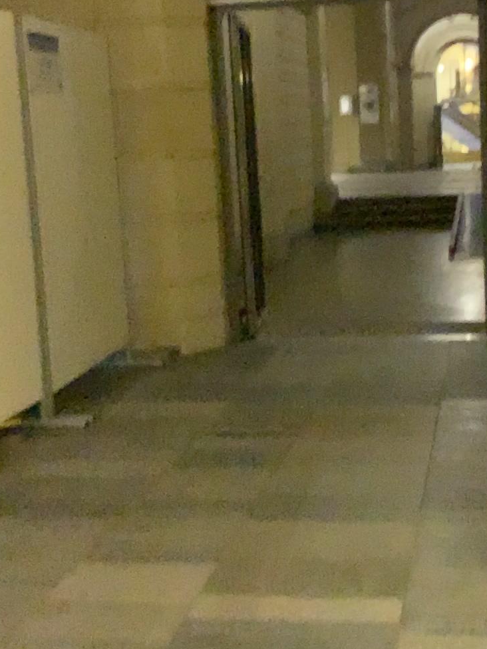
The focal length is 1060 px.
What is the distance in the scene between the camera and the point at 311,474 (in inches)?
164

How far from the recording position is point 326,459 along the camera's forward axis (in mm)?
4320

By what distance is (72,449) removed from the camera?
466 cm

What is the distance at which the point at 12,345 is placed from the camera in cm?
494

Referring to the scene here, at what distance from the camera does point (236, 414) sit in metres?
5.03
